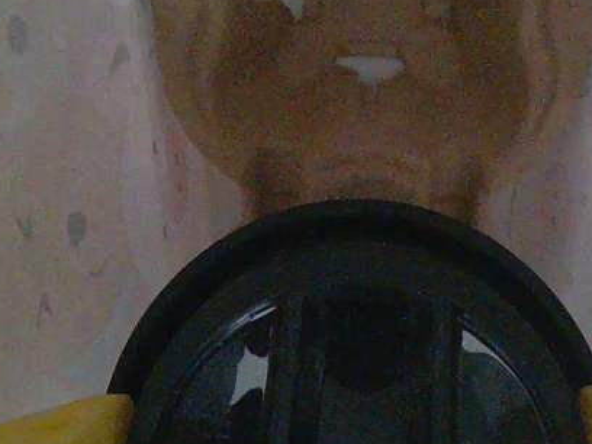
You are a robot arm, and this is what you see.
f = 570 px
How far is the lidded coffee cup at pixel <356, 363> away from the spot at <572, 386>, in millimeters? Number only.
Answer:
39
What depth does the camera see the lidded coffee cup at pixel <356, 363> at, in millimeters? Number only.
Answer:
88
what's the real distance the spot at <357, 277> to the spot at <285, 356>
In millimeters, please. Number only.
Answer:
16
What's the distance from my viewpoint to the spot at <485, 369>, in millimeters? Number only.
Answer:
87
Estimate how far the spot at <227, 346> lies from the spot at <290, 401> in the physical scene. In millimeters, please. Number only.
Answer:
13
